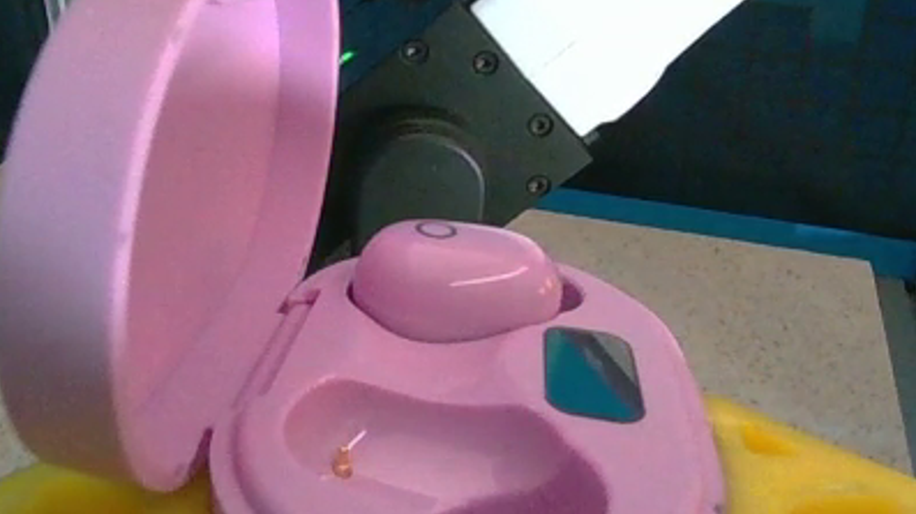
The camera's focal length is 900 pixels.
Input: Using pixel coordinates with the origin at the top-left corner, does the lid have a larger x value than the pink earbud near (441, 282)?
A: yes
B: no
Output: B
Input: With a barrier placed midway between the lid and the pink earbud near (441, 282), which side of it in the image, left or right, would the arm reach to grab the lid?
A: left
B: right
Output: A
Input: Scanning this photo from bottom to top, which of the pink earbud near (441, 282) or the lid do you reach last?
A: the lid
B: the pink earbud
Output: A
